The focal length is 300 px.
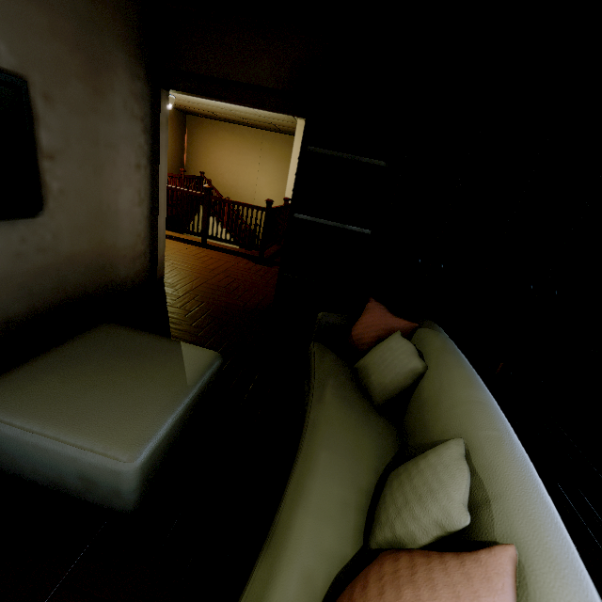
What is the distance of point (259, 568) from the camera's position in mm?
924

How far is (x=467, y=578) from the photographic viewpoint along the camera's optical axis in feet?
2.27

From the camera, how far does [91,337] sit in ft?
6.32

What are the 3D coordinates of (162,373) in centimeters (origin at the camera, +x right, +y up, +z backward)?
(-80, -42, -175)

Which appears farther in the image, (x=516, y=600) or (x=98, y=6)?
(x=98, y=6)

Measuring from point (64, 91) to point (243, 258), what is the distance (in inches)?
138

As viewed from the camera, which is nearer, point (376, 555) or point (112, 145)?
point (376, 555)

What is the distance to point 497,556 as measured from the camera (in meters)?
0.72

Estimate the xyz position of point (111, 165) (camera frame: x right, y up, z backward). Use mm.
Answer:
(-1740, 1248, -2764)

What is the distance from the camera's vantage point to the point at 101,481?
1281mm

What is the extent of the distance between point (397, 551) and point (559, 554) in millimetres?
388

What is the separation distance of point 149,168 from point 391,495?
3.63m

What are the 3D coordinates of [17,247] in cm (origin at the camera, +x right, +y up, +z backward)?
(-202, 38, -215)

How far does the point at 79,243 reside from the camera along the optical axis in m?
2.64

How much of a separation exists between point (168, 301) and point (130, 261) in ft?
1.97

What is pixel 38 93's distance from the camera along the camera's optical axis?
2.03 meters

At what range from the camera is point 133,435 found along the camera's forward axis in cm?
135

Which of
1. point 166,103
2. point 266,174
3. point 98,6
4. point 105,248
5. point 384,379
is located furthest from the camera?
point 266,174

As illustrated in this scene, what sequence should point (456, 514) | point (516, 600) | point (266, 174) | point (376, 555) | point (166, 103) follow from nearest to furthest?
point (516, 600) < point (456, 514) < point (376, 555) < point (166, 103) < point (266, 174)

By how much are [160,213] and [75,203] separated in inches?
42.0

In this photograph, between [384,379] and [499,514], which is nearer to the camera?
[499,514]

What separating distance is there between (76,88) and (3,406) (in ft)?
7.56

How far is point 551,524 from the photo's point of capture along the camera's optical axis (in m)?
0.78
